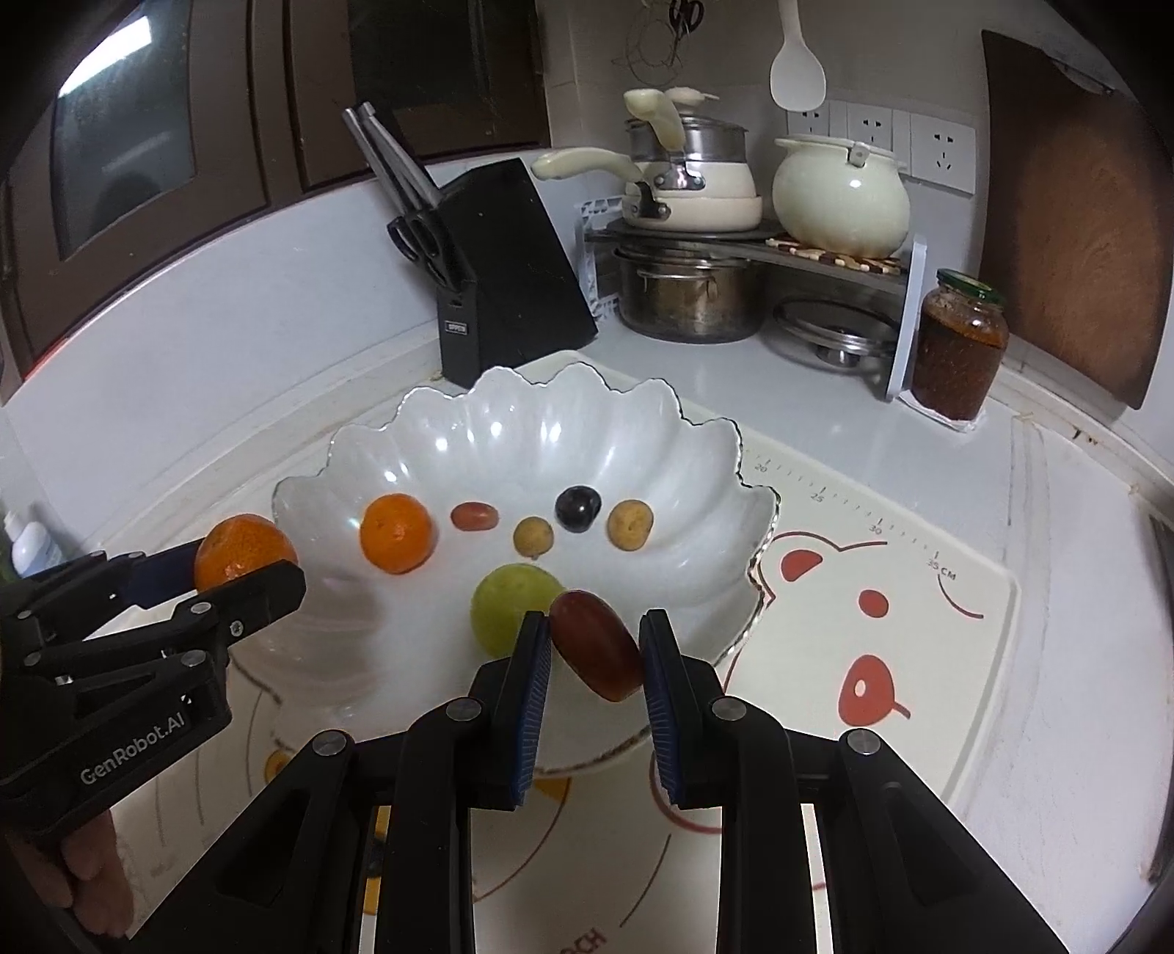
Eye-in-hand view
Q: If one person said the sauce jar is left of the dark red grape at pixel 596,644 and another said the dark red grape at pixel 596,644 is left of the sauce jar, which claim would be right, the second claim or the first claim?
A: the second claim
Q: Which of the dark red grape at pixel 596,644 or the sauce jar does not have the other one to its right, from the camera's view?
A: the sauce jar
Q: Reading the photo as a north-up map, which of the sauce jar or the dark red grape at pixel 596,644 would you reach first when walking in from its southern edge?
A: the dark red grape
